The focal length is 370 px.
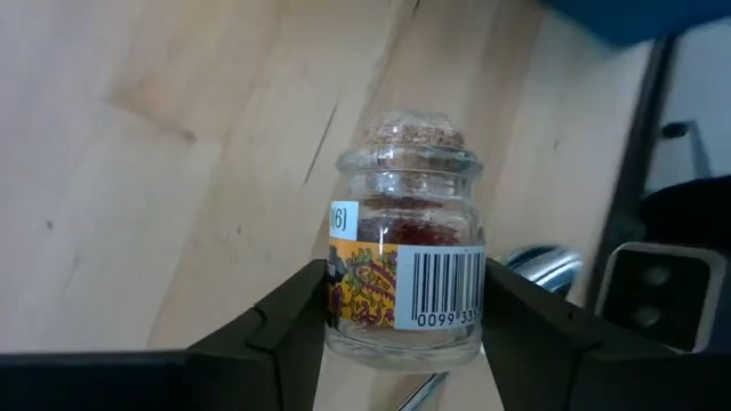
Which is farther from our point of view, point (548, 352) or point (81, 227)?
point (81, 227)

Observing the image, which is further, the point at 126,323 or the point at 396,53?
the point at 396,53

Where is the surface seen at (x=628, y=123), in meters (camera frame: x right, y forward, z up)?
(0.137, 0.194, 0.045)

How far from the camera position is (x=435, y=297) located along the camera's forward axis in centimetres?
7.9

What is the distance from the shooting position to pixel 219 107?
14.0 cm

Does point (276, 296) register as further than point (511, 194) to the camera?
No

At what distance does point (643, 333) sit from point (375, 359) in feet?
0.456

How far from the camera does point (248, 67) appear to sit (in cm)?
14.3

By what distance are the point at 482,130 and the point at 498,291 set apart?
104 millimetres

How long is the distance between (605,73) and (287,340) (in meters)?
0.210

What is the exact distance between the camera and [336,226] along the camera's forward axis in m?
0.090

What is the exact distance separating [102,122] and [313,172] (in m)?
0.077

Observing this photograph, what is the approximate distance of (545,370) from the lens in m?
0.067

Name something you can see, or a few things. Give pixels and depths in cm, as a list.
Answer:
- spice jar [407,272]: 7.9 cm

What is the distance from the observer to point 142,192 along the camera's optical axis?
133 mm

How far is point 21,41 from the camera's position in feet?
0.407

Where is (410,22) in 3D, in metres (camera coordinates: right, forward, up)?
(0.018, 0.162, 0.082)

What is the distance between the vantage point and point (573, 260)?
157 millimetres
